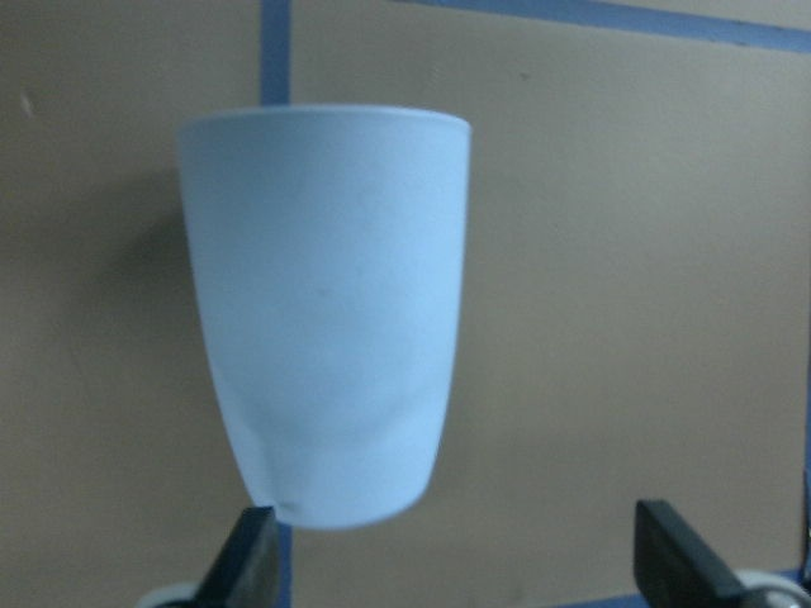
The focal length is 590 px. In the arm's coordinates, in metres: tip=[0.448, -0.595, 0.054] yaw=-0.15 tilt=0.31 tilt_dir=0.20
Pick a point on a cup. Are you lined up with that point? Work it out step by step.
Cup: at (325, 209)
Where the gripper would land: (428, 494)
Gap right in the picture ~ -0.034 m
Gap up in the picture ~ 0.081 m
Picture right, in the arm's axes = (cos(yaw), sin(yaw)) = (cos(-0.15), sin(-0.15)) = (0.989, -0.149)
Picture up, in the arm's axes = (-sin(yaw), cos(yaw)) = (0.149, 0.989)
Move = gap right * picture right + gap up * picture up = -0.034 * (0.989, -0.149) + 0.081 * (0.149, 0.989) = (-0.022, 0.085) m
Target = tip + move = (0.448, -0.595) + (-0.022, 0.085) = (0.426, -0.510) m
Distance to move = sqrt((-0.022)**2 + 0.085**2) = 0.088 m
Lined up (within 0.02 m)? 0.088 >= 0.02, so no
